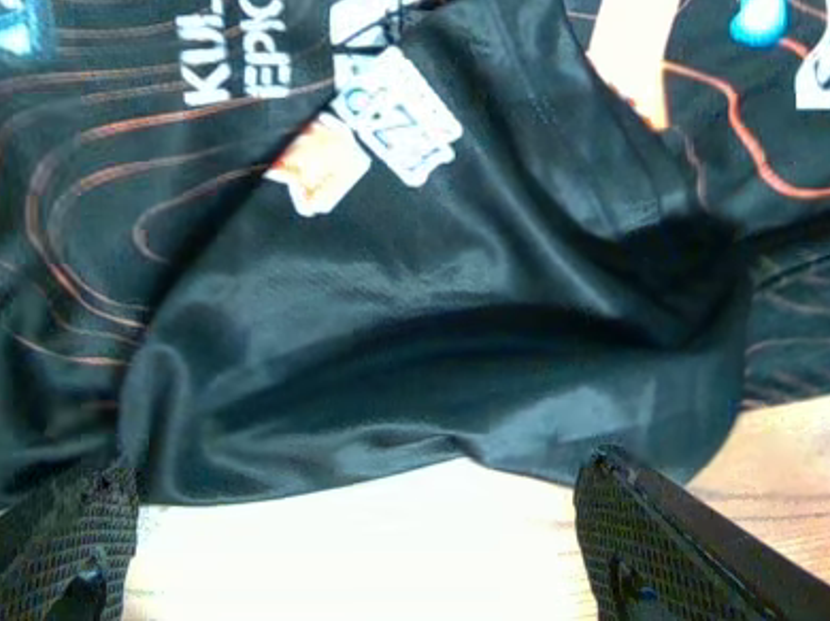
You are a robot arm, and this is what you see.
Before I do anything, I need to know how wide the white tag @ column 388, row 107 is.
1.0 inches
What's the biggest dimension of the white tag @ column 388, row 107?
1.4 inches
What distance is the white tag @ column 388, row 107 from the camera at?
8.0 inches
